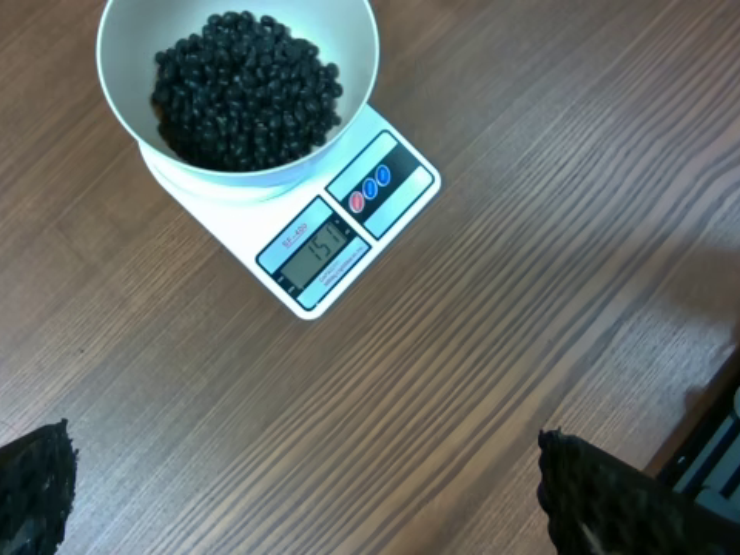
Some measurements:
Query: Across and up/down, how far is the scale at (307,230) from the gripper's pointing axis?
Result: Left: 0.7 centimeters / down: 5.6 centimeters.
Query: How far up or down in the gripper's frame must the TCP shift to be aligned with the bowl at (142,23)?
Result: Up: 7.8 centimeters.
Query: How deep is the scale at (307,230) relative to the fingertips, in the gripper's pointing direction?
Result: Approximately 26.9 centimeters.
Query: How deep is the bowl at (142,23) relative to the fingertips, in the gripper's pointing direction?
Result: Approximately 28.9 centimeters.
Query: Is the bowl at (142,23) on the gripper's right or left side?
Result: Left.
